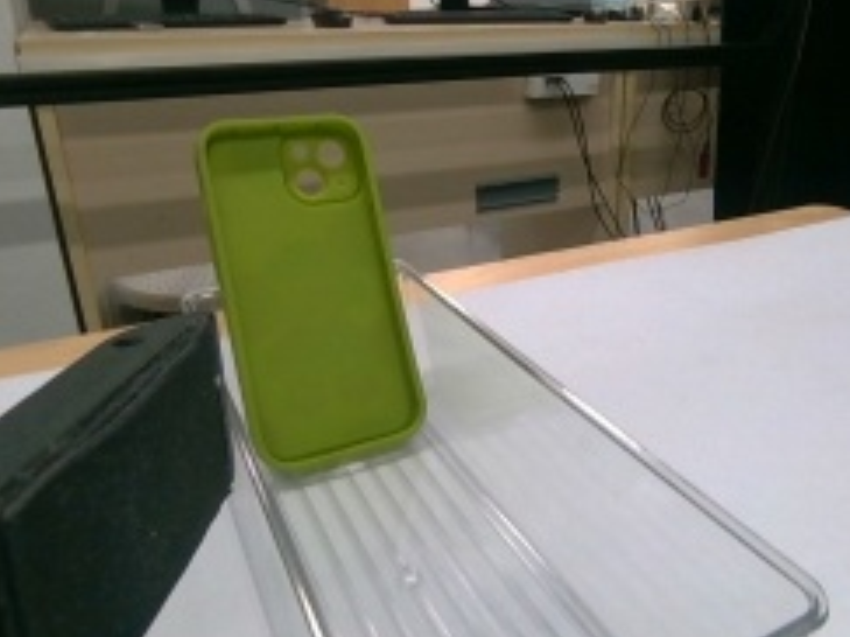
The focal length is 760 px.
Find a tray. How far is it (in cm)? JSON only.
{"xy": [522, 575], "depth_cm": 26.9}
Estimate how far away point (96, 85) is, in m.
0.994
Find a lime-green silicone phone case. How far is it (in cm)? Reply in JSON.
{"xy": [313, 299], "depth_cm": 33.8}
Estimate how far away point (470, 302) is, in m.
0.508
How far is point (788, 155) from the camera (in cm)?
157.0
